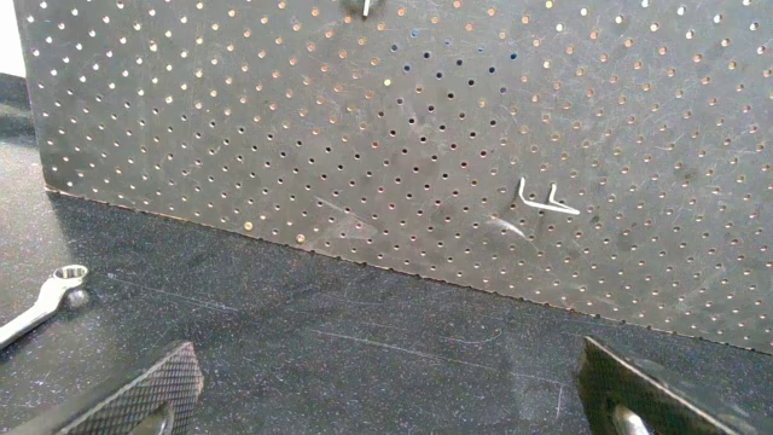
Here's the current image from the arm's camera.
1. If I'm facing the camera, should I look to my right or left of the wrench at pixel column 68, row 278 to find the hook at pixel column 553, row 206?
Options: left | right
left
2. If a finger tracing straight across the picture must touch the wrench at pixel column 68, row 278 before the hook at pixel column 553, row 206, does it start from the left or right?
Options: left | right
left
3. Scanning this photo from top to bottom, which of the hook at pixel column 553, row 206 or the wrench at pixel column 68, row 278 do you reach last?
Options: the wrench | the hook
the wrench
